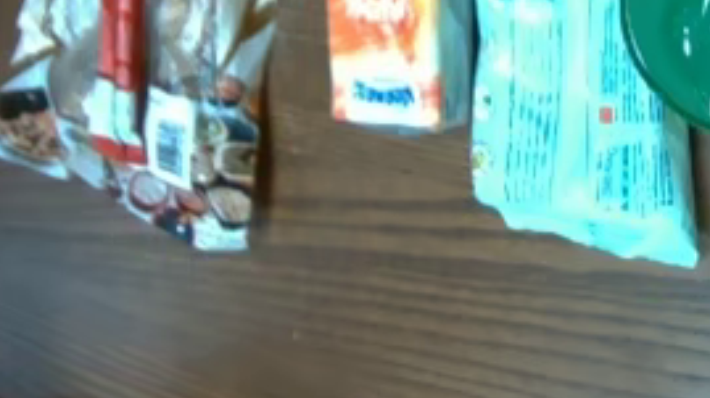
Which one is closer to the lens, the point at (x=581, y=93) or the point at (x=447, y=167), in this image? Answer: point at (x=581, y=93)
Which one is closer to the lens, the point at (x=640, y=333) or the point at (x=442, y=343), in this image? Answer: point at (x=640, y=333)
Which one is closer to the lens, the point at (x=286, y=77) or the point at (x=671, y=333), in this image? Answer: point at (x=671, y=333)
